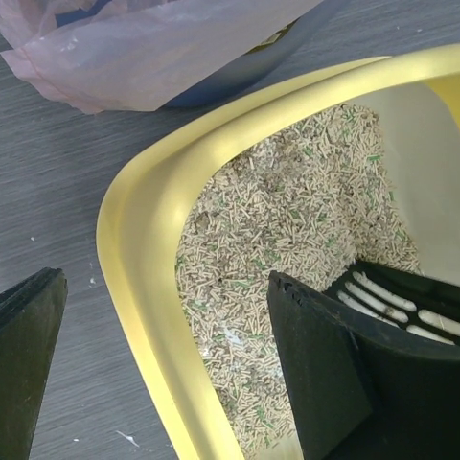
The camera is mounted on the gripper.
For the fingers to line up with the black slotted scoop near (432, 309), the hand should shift 7.7in right.
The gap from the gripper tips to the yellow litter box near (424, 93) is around 9.6in.
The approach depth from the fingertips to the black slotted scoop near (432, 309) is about 1.9in.
